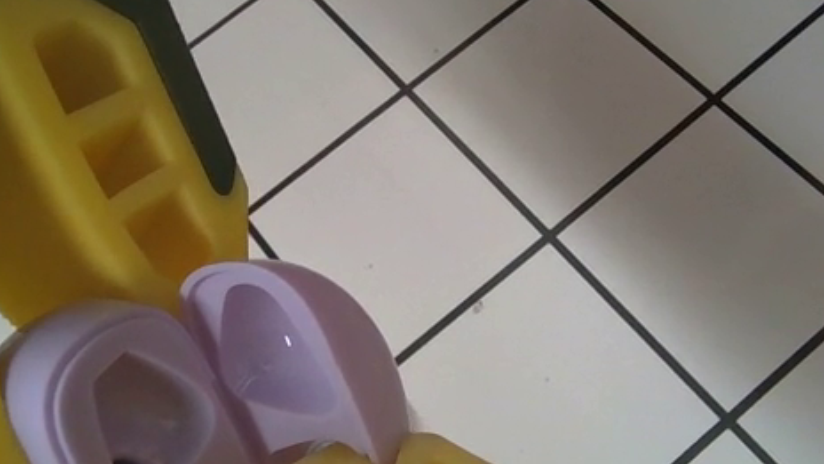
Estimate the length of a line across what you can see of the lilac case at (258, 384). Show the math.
True span: about 4.2 cm
Endpoints: (29, 458), (386, 343)
Span in pixels = sqrt((386 - 29)^2 + (458 - 343)^2) = 375 px
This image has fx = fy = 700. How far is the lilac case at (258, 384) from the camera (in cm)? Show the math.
Distance from the camera = focal length * true span / span in pixels = 700 * 4.2 / 375 = 7.8 cm
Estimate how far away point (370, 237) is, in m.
0.318
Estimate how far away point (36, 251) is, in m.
0.090
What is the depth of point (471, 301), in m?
0.301
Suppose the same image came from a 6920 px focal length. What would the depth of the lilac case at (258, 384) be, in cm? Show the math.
Distance from the camera = focal length * true span / span in pixels = 6920 * 4.2 / 375 = 77.5 cm
